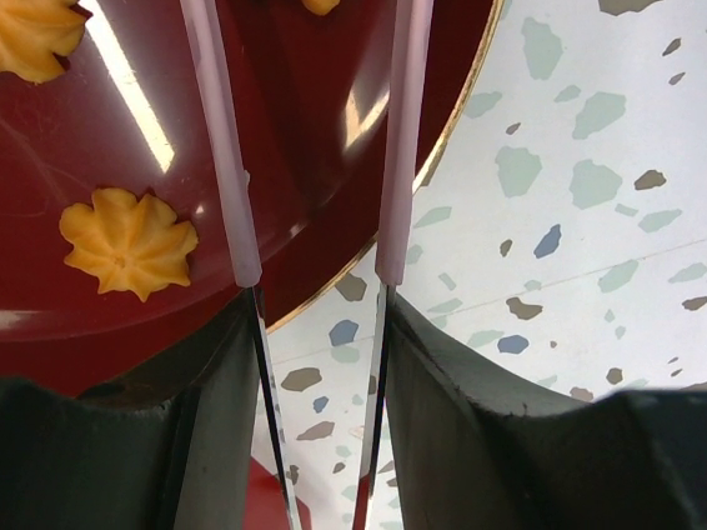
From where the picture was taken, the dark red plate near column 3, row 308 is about 7 inches away.
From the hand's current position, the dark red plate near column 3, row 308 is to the left.
